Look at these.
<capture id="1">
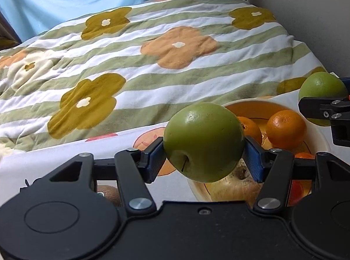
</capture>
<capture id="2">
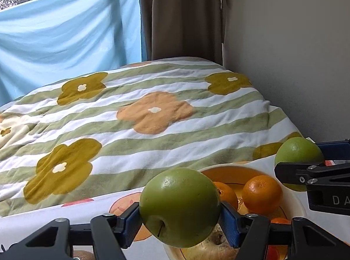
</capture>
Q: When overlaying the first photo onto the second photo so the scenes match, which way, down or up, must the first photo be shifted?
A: Down.
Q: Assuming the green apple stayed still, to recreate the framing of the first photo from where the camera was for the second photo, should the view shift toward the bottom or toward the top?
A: Toward the bottom.
